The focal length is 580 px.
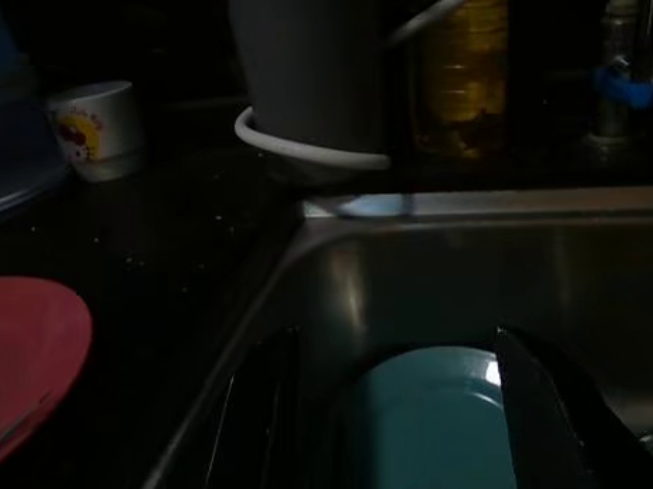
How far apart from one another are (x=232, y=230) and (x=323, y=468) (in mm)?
196

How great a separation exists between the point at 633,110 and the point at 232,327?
13.45 inches

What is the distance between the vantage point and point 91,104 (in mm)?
526

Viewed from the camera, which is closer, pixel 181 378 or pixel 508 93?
pixel 181 378

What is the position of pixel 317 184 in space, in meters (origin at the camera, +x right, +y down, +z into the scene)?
(-0.006, -0.050, 0.468)

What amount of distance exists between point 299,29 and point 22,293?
251 mm

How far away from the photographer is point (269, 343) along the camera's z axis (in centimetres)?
9.9

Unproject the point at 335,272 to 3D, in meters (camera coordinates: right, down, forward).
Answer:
(0.007, 0.021, 0.451)

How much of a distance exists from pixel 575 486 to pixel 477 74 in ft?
1.43

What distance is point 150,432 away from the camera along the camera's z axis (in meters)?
0.27

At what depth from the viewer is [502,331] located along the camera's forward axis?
0.354 ft

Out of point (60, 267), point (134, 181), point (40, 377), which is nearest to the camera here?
point (40, 377)

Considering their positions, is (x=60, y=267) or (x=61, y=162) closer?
(x=60, y=267)

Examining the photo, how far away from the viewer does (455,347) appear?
1.576ft

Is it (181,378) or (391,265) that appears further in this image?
(391,265)

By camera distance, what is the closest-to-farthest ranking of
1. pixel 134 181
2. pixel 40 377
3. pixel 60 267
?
pixel 40 377 < pixel 60 267 < pixel 134 181

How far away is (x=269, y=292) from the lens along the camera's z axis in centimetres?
39.2

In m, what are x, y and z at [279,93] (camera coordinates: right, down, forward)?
(-0.035, -0.115, 0.437)

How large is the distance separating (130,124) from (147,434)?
366 mm

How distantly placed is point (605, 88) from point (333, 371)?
1.001 feet

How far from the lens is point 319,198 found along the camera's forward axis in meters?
0.47

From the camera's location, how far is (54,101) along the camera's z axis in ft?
1.77

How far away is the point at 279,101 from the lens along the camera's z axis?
442 mm
